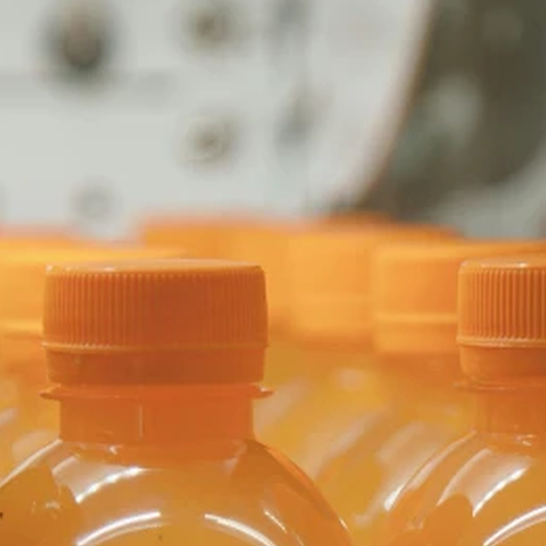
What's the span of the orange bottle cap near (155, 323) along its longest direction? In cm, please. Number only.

3.9

